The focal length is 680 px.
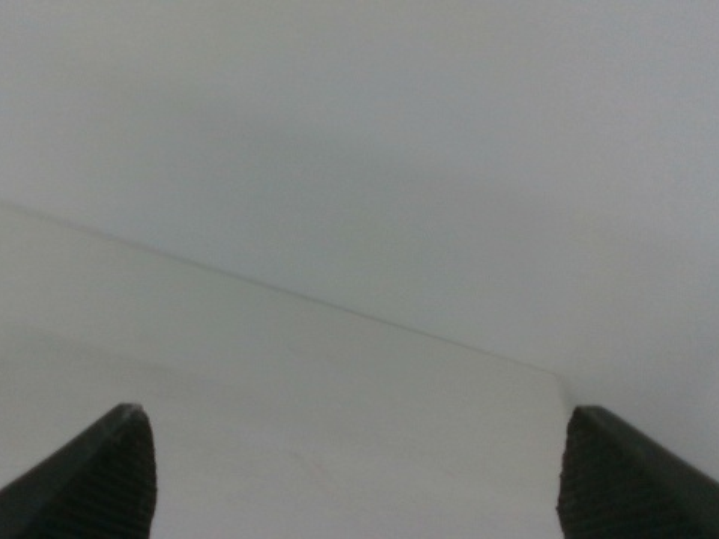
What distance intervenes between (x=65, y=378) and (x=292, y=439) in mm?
175

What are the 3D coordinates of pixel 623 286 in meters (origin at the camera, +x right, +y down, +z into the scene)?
(0.251, 0.016, 0.660)

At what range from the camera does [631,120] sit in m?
0.589

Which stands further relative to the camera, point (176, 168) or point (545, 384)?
point (545, 384)

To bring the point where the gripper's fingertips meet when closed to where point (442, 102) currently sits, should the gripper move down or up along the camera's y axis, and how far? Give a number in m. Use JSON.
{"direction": "up", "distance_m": 0.177}

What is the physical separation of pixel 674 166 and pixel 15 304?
1.859 ft

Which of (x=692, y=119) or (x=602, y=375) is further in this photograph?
(x=602, y=375)

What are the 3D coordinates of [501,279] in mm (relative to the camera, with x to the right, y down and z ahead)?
(137, 9, 667)

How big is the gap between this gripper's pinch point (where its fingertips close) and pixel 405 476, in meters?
0.422

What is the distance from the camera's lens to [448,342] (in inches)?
27.68

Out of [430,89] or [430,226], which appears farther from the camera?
[430,226]

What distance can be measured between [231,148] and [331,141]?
3.71 inches

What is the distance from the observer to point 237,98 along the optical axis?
0.604m

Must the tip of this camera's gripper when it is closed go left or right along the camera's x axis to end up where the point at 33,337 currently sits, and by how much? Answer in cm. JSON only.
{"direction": "left", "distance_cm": 25.3}

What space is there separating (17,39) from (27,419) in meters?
0.349

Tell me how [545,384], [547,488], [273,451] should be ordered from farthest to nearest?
1. [545,384]
2. [547,488]
3. [273,451]

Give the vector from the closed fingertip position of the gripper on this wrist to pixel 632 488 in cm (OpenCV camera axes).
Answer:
(3.7, -0.1, -2.3)

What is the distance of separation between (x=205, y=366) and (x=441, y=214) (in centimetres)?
25.8

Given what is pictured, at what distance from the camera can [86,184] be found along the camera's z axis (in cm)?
65.5

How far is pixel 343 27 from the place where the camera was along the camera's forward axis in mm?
571

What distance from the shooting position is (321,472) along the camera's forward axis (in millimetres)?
497

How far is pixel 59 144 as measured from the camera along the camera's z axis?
638 mm

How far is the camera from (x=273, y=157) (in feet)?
2.058

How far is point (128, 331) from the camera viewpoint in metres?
0.555

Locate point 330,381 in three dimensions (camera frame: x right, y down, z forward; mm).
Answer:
(-25, 97, 588)

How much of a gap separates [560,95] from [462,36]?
0.098m

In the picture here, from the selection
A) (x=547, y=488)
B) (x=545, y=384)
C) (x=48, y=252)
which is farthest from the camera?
(x=545, y=384)
